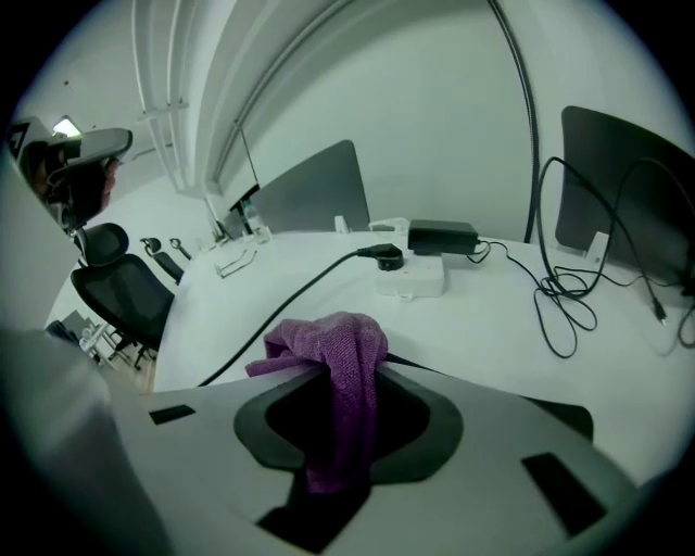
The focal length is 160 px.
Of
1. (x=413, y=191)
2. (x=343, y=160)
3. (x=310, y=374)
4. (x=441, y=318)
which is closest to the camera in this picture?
(x=310, y=374)

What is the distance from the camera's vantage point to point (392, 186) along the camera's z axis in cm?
59.9

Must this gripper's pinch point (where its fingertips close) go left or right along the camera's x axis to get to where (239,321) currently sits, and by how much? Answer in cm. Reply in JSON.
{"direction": "left", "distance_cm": 18.9}

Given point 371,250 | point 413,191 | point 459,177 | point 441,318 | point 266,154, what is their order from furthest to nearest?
point 266,154
point 413,191
point 459,177
point 371,250
point 441,318

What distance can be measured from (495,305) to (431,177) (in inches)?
20.51

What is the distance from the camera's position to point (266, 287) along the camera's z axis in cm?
33.1

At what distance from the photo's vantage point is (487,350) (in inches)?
4.62

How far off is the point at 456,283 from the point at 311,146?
0.943 meters

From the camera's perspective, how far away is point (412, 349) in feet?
0.472

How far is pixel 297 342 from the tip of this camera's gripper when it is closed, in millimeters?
32

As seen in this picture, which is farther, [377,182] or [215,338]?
[377,182]

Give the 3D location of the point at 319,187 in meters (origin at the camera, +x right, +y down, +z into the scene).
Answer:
(-0.101, -0.284, 0.474)

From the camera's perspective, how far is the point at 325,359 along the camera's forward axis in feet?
0.310

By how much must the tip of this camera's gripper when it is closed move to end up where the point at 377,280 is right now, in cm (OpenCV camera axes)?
(4.1, -4.8, 10.6)

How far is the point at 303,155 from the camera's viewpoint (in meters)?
0.784

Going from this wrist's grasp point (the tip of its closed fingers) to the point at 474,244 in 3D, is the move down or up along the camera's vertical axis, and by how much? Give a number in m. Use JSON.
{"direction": "up", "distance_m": 0.095}

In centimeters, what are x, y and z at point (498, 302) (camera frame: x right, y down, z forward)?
(17.5, 3.0, 15.5)

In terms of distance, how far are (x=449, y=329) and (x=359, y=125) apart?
0.768 meters

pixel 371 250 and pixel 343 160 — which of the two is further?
pixel 343 160

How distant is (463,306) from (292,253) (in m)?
0.448

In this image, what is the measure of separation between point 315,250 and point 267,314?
24.3 cm

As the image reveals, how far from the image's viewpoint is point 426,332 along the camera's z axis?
0.509 feet

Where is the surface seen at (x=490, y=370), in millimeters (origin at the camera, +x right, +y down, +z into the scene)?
(116, 79, 101)

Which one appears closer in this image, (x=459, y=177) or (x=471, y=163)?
(x=471, y=163)

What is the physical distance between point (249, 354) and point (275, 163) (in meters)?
1.268

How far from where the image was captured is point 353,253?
232mm

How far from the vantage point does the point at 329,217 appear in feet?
1.725
